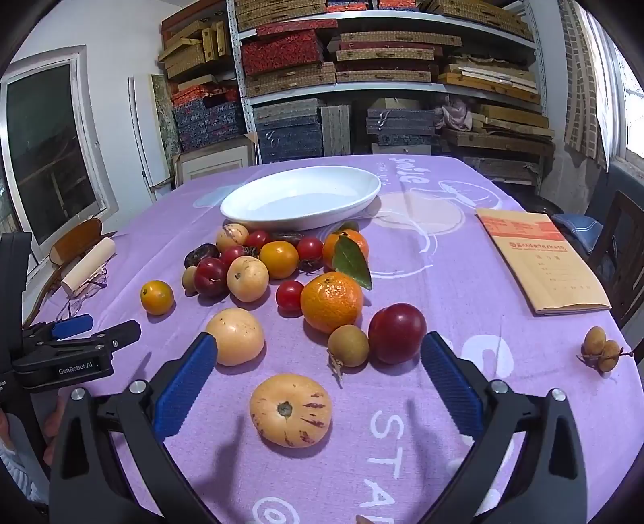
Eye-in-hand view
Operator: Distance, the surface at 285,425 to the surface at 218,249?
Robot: My estimate is 9.1 inches.
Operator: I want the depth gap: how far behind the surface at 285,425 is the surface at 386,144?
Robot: The surface at 386,144 is farther by 44.8 inches.
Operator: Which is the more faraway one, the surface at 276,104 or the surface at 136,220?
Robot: the surface at 276,104
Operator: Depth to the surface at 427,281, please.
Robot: The surface at 427,281 sits about 8.8 inches away.
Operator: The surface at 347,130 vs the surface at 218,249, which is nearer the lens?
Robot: It looks like the surface at 218,249 is nearer.
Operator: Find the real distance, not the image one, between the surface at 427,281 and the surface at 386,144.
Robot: About 50.1 inches.
